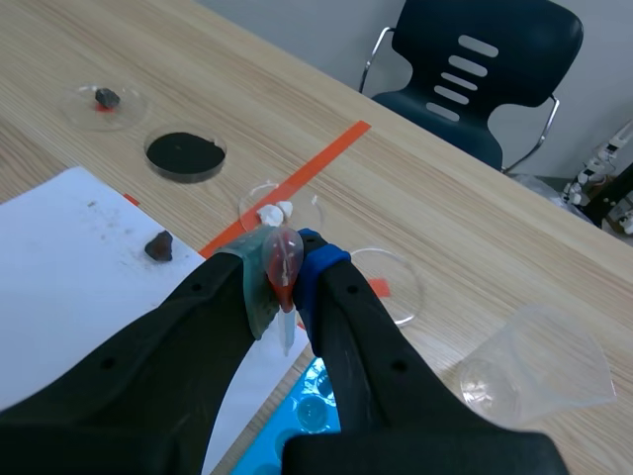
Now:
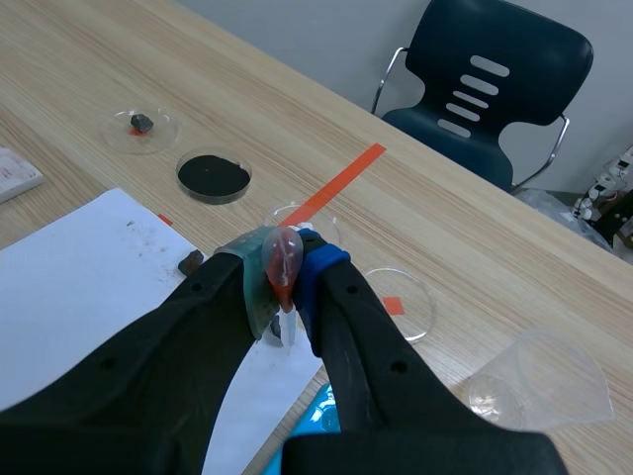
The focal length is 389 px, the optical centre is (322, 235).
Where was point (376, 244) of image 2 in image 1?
[360, 224]
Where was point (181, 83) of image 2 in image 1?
[152, 58]
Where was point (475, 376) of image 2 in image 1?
[466, 360]
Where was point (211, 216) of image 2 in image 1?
[182, 195]
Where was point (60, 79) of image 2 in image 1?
[17, 51]
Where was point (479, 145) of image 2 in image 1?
[468, 129]
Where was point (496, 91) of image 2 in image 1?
[484, 72]
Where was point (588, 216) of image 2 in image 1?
[578, 201]
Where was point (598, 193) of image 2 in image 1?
[587, 178]
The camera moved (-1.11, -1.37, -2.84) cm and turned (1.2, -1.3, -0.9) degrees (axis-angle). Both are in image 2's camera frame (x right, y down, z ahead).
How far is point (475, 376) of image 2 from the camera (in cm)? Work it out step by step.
In image 1: (466, 360)
Lens distortion: small
Without the rotation = (466, 360) rotated by (-1.2, 1.3, 0.9) degrees = (475, 373)
Parallax in y = 373 - 376 = -3 px, too small to triangulate
Depth by eye ≈ 36.5 cm
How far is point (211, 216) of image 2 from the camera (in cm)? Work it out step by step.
In image 1: (182, 195)
Lens distortion: small
Without the rotation = (182, 195) rotated by (-1.2, 1.3, 0.9) degrees = (193, 201)
Parallax in x = 193 - 211 = -18 px
Pixels from centre = 193 - 322 = -129 px
Depth = (focal length * move right - pixels from centre * move ahead) / parallax = (389 * (-1.11) - (-129) * (-2.84)) / (-18) = (-431.79 - 366.36) / (-18) = -798.15 / (-18) = 44.3 cm
